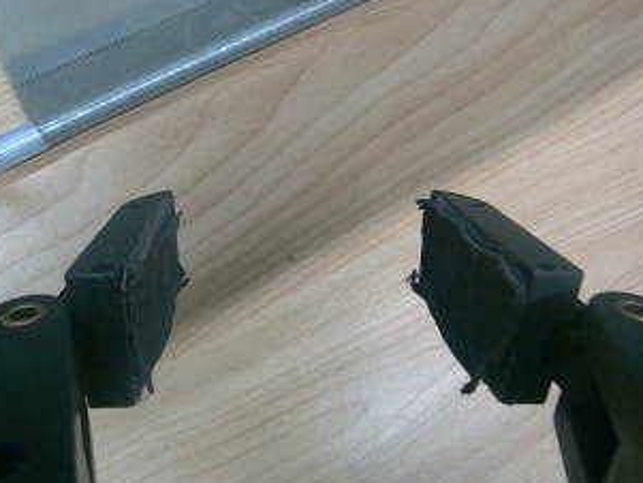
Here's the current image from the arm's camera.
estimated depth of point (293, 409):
16.6 centimetres
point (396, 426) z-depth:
17.2 centimetres
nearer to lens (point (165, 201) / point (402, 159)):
Point (165, 201)
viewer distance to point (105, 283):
7.3 centimetres
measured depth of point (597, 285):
19.9 centimetres
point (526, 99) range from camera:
21.3 centimetres
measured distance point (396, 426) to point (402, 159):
10.4 centimetres
